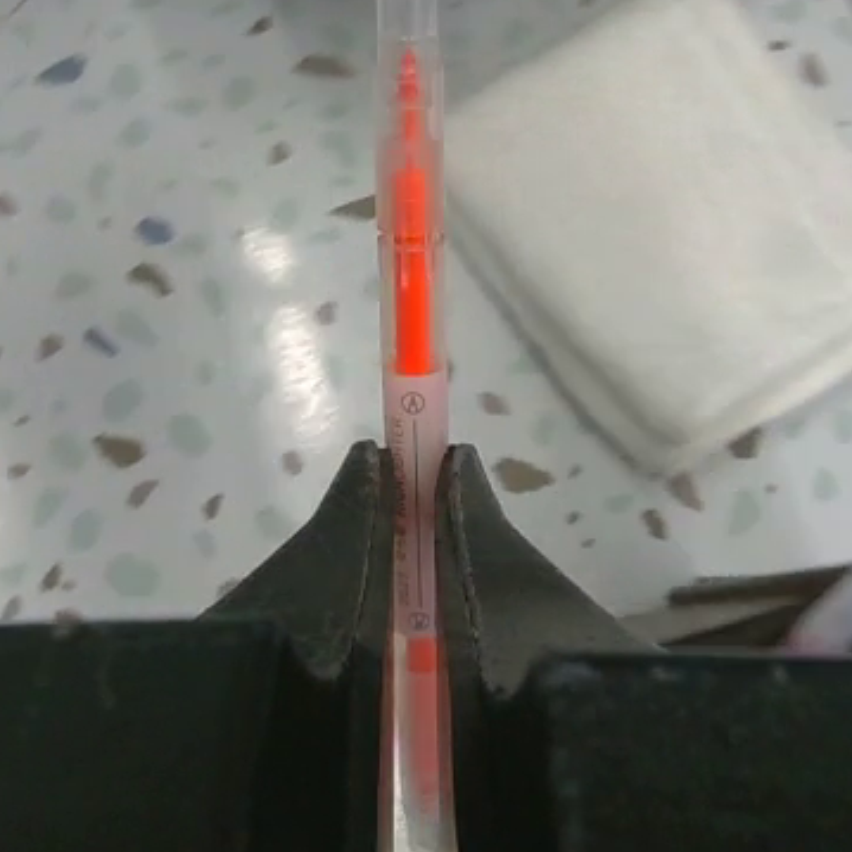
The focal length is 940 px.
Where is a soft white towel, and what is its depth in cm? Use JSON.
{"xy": [660, 214], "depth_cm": 40.1}
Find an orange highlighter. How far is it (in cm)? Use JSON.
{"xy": [409, 195], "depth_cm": 13.5}
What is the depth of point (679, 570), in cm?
38.8
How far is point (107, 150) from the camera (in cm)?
40.8
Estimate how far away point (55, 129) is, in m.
0.408
